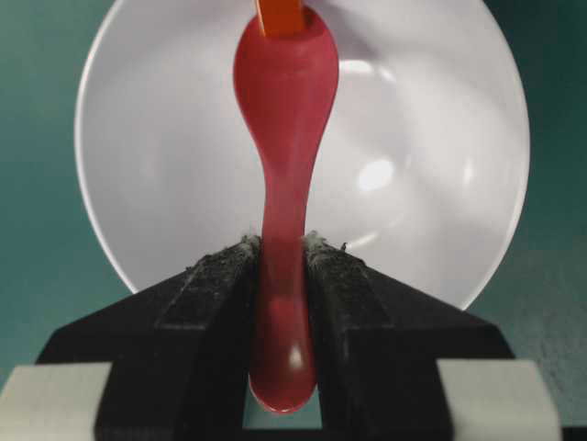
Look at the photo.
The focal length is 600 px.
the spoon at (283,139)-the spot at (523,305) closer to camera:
The spoon at (283,139).
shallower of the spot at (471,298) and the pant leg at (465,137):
Not found.
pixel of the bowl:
(440,166)
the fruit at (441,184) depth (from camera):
Not visible.
